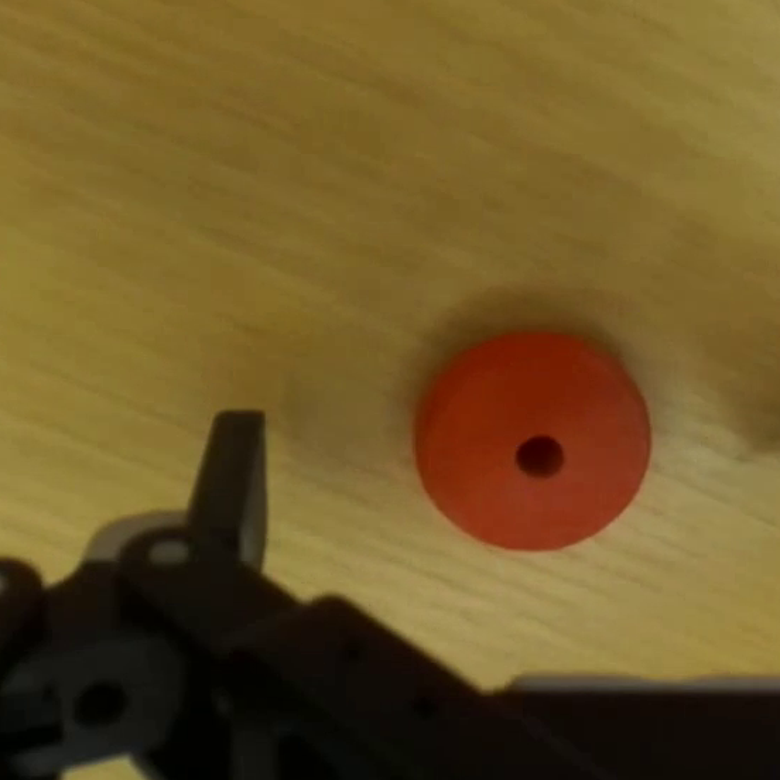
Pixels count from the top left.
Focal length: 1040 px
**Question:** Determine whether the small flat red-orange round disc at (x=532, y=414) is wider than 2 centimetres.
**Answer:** Yes

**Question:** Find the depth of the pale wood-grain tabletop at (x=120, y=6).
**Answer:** Maybe 6 inches.

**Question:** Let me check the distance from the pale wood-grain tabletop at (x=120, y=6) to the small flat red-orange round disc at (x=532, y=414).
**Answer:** The distance is about 3 inches.

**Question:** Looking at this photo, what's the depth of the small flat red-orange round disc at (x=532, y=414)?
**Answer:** 6 inches from the camera.

